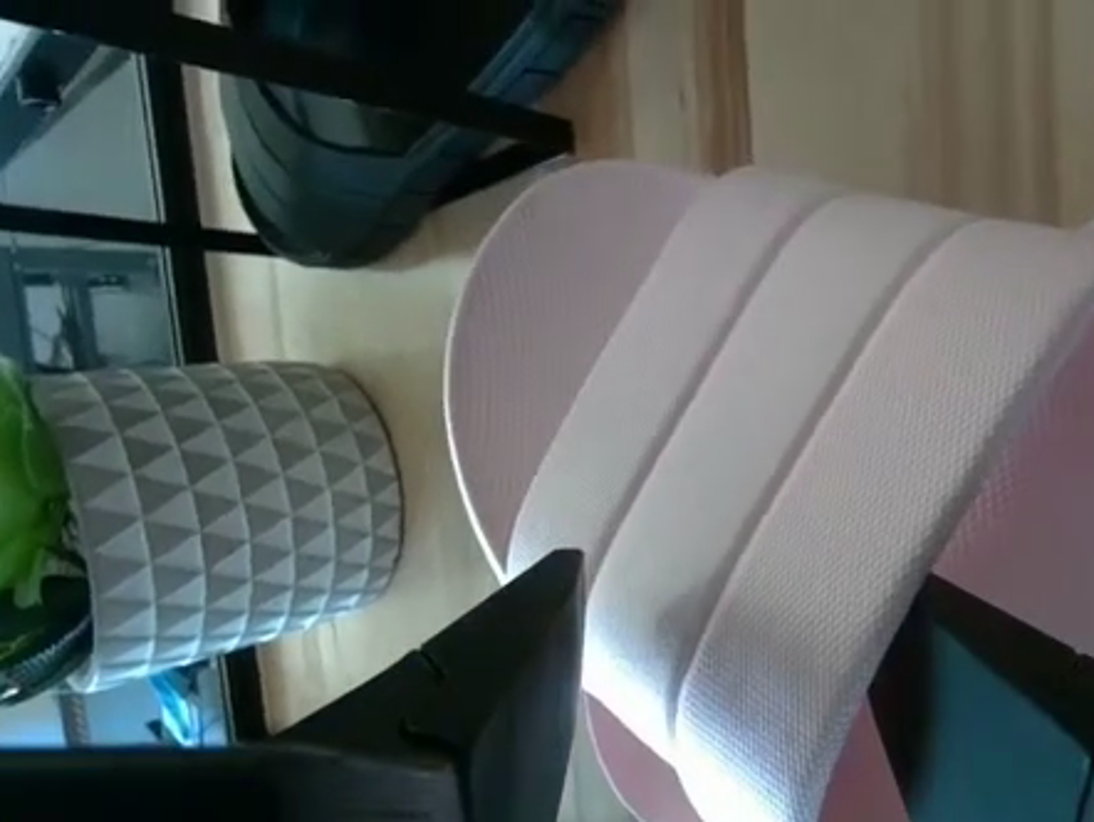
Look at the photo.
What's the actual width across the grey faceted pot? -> 4.8 inches
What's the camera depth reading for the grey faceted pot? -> 12.1 inches
